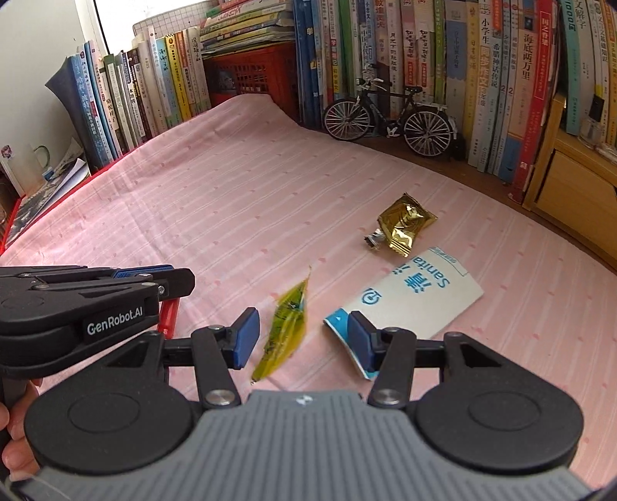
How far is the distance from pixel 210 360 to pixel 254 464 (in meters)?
0.039

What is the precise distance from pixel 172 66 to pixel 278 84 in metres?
0.229

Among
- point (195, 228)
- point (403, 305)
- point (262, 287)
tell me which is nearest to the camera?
point (403, 305)

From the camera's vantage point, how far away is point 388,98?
32.9 cm

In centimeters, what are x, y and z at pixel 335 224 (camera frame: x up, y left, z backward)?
(2.1, -2.6, -26.1)

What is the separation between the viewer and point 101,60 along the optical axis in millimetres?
312

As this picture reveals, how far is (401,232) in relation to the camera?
0.224 meters

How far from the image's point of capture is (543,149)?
20.2 centimetres

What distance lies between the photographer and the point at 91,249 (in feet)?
0.950

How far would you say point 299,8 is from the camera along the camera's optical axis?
0.970 ft

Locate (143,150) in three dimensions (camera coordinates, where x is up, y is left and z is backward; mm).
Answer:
(148, 249, -371)

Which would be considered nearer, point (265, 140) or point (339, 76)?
point (339, 76)

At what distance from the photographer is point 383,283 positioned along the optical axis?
200 mm

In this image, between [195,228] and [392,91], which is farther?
[392,91]

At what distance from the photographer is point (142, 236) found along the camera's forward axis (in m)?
0.288

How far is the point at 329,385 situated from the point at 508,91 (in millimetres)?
330

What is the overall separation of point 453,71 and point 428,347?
1.107 feet

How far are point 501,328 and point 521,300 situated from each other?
0.113 feet

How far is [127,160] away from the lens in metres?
0.358

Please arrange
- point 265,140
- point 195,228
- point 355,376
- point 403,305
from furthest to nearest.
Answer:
1. point 265,140
2. point 195,228
3. point 403,305
4. point 355,376

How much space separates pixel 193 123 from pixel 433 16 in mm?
375

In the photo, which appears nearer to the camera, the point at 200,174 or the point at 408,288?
the point at 408,288

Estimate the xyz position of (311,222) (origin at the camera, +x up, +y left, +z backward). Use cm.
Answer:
(2.2, -0.4, -26.6)
